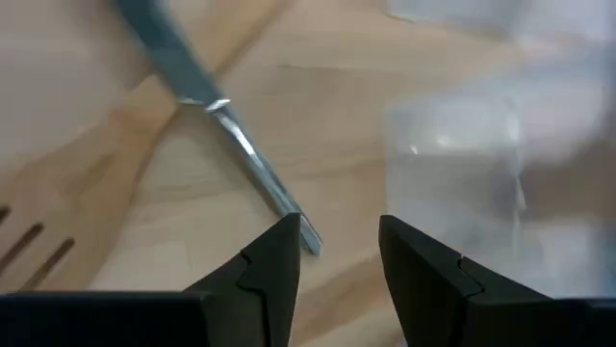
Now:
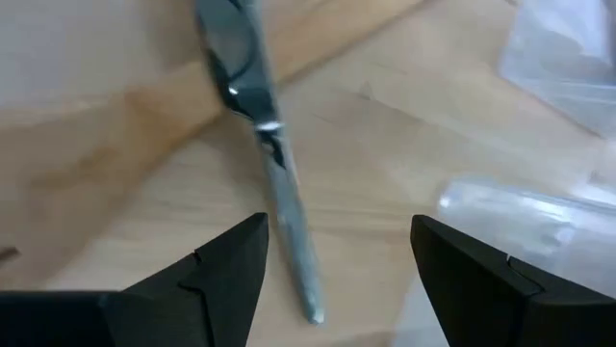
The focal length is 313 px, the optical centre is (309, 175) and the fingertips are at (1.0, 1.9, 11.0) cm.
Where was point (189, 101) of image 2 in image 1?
[154, 105]
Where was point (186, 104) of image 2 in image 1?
[153, 108]
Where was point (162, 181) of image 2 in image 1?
[155, 171]
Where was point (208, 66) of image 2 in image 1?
[161, 75]
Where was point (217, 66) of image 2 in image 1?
[167, 74]
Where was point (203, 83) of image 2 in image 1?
[160, 89]
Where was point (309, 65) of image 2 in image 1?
[233, 52]
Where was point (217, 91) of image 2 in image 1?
[171, 92]
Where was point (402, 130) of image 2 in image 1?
[328, 82]
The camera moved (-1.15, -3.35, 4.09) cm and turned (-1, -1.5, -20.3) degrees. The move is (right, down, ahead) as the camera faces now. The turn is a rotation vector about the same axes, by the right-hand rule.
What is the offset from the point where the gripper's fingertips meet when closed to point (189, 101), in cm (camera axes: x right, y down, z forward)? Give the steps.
Same point in image 1: (154, 105)
Lens distortion: small
Without the rotation = (154, 105) rotated by (1, 1.5, 20.3) degrees = (198, 52)
Parallax in y = 52 - 101 = -49 px
Pixels from centre = 52 - 175 = -123 px
Depth = (focal length * move down - pixels from centre * move ahead) / parallax = (313 * (-3.35) - (-123) * 4.09) / (-49) = (-1048.55 - (-503.07)) / (-49) = -545.48 / (-49) = 11.1 cm
Right of the camera = (x - centre x) * depth / focal length = (189 - 309) * 11.1 / 313 = -4.3 cm
Down from the camera = (y - centre y) * depth / focal length = (101 - 175) * 11.1 / 313 = -2.6 cm
Offset = (right, down, depth) - fingertips = (-4.3, -2.6, 11.1) - (1.0, 1.9, 11.0) = (-5.3, -4.5, 0.1) cm
Between the fingers? no
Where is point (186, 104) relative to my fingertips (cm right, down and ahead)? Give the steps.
Same point in image 1: (153, 108)
Lens distortion: small
Without the rotation = (153, 108) rotated by (1, 1.5, 20.3) degrees = (196, 55)
Parallax in y = 55 - 104 = -49 px
Pixels from centre = 55 - 175 = -120 px
Depth = (focal length * move down - pixels from centre * move ahead) / parallax = (313 * (-3.35) - (-120) * 4.09) / (-49) = (-1048.55 - (-490.8)) / (-49) = -557.75 / (-49) = 11.4 cm
Right of the camera = (x - centre x) * depth / focal length = (186 - 309) * 11.4 / 313 = -4.5 cm
Down from the camera = (y - centre y) * depth / focal length = (104 - 175) * 11.4 / 313 = -2.6 cm
Offset = (right, down, depth) - fingertips = (-4.5, -2.6, 11.4) - (1.0, 1.9, 11.0) = (-5.5, -4.5, 0.4) cm
Between the fingers? no
